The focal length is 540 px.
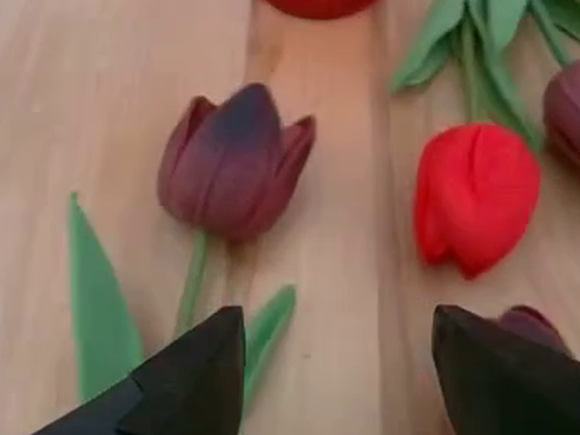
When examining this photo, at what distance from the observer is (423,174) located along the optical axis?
0.536ft

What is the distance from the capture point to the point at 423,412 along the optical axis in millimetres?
152

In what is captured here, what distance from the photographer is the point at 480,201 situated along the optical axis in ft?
0.497

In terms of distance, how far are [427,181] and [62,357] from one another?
121mm

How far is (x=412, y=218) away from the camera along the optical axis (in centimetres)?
18.3

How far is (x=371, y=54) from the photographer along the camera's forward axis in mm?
221

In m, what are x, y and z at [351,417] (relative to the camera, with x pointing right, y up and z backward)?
(0.018, -0.057, -0.151)

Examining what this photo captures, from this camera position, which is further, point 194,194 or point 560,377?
point 194,194

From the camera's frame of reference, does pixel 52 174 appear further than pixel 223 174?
Yes

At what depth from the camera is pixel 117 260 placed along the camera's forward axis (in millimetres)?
176

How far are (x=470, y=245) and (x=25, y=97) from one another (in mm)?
171

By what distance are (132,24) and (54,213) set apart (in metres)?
0.092

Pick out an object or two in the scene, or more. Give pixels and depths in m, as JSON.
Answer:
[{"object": "maroon tulip", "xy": [236, 159], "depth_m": 0.157}, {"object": "red tulip", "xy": [475, 194], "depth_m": 0.152}]

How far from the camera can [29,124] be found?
203mm

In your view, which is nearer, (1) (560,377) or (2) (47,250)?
(1) (560,377)

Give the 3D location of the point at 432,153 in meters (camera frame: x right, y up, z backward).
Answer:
(0.043, 0.019, -0.165)

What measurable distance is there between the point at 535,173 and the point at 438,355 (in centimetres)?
8.3

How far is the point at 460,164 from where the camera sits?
0.517ft
